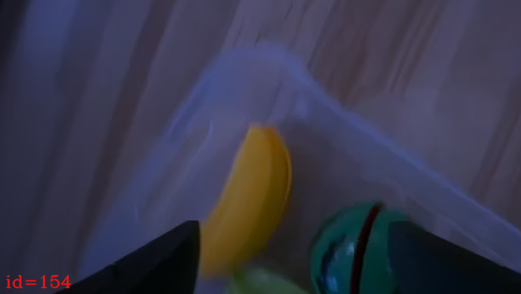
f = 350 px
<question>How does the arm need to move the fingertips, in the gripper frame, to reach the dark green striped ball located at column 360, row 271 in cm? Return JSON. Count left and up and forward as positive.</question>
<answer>{"left_cm": -2.8, "up_cm": -3.2, "forward_cm": 2.9}</answer>
